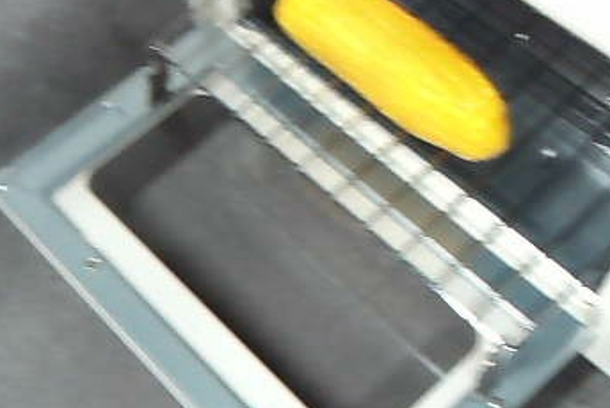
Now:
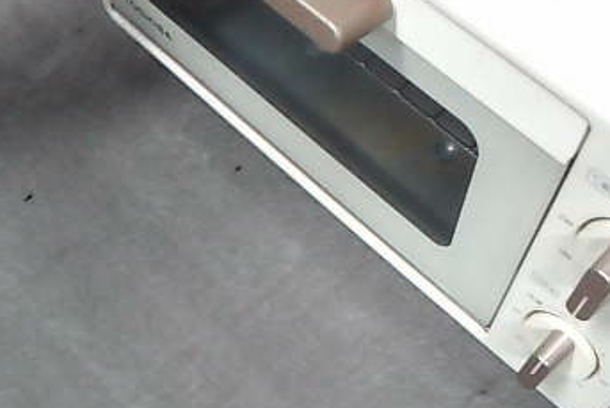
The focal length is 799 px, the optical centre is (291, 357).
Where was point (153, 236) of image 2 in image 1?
[244, 248]
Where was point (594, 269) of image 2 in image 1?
out of view
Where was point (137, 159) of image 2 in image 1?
[227, 172]
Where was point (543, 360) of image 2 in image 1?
out of view
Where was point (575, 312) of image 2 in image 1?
out of view
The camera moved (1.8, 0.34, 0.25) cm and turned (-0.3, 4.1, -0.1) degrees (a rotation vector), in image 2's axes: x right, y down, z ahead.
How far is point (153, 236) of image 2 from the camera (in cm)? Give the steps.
Same point in image 1: (244, 248)
Lens distortion: small
With the camera's turn undone = (244, 248) rotated by (0.3, -4.1, 0.1) degrees = (186, 243)
Parallax in x = 186 - 153 = 33 px
Pixels from centre = 186 - 291 = -105 px
Depth = (focal length * move right - pixels from centre * move ahead) / parallax = (799 * 1.8 - (-105) * 0.25) / 33 = (1438.2 - (-26.25)) / 33 = 1464.45 / 33 = 44.4 cm
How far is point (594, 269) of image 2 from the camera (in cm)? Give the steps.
Same point in image 1: out of view, so can't triangulate
Depth by eye: about 26.2 cm
